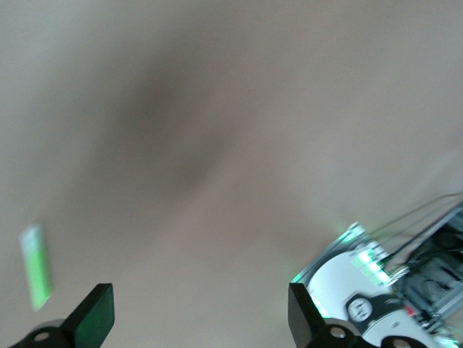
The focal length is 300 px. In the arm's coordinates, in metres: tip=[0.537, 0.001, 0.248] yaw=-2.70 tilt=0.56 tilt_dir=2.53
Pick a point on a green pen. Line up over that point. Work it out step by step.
Green pen: pixel (37, 267)
Where the gripper would land: (150, 125)
Gap right in the image ≈ -0.183 m
Gap up in the image ≈ -0.174 m
Image right, in the arm's axes = (cos(yaw), sin(yaw)) = (cos(-2.70), sin(-2.70)) = (-0.904, -0.427)
Image up, in the arm's axes = (-sin(yaw), cos(yaw)) = (0.427, -0.904)
Move = gap right · image right + gap up · image up = -0.183 · (-0.904, -0.427) + (-0.174) · (0.427, -0.904) = (0.091, 0.235) m
Goal = tip + move = (0.537, 0.001) + (0.091, 0.235) = (0.628, 0.236) m
Distance to move = √(0.091² + 0.235²) = 0.252 m
Already lined up (within 0.02 m)? 0.252 ≥ 0.02, so no
